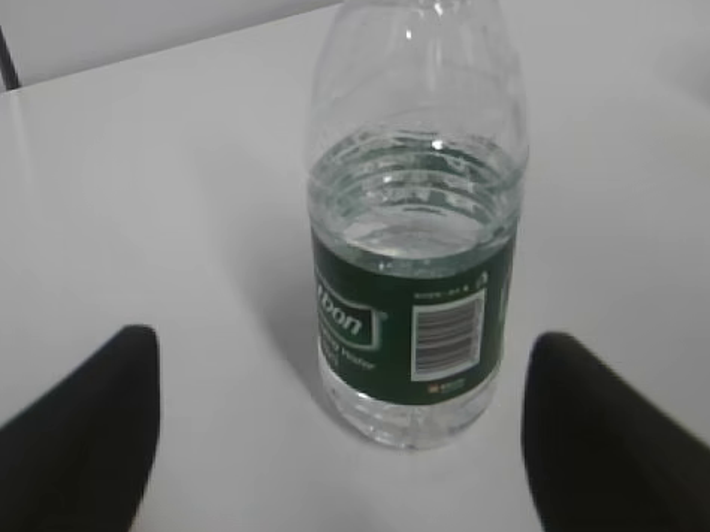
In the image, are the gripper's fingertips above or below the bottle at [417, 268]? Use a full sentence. In the image, the gripper's fingertips are below the bottle at [417, 268].
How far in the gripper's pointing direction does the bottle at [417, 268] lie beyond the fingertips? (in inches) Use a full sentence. The approach-axis offset between the TCP and the bottle at [417, 268] is 2.6 inches.
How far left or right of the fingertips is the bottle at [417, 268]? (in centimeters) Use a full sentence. Compared with the fingertips, the bottle at [417, 268] sits off to the side by 1.8 centimeters to the right.
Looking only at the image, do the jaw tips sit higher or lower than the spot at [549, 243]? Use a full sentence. In the image, the jaw tips appear lower than the spot at [549, 243].
